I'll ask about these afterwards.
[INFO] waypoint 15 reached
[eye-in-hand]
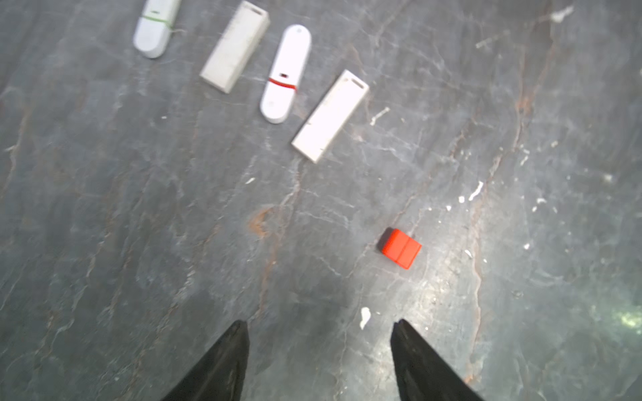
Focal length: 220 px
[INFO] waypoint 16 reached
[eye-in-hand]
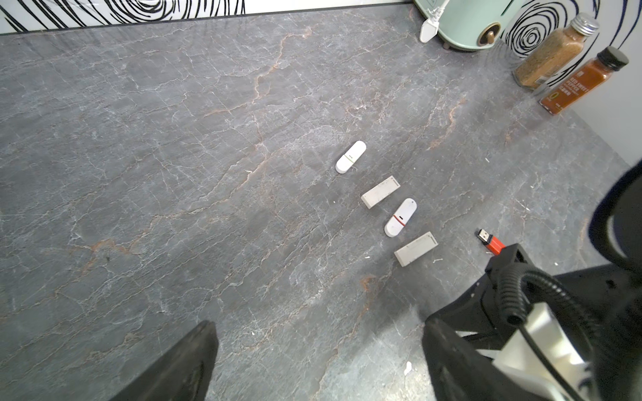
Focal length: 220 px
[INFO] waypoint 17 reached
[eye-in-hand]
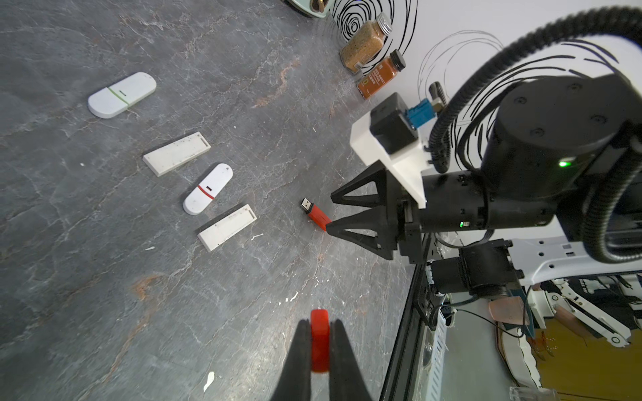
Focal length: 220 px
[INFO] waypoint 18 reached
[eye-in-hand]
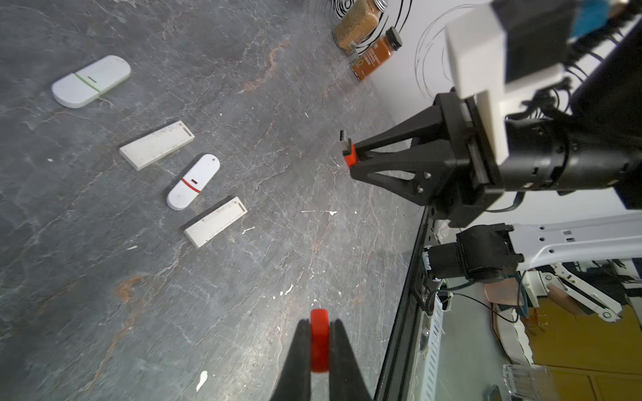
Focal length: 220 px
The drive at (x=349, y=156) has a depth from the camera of 19.6 cm.
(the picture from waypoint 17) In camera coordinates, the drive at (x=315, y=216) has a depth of 29.6 cm.
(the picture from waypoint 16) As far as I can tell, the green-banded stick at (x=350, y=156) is 30.0 cm from the camera.
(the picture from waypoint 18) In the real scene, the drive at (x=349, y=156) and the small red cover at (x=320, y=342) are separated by 14.3 cm, point to point.
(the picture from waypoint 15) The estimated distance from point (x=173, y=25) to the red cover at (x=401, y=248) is 20.6 cm.
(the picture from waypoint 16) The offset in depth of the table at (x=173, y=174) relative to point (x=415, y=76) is -17.1 cm.
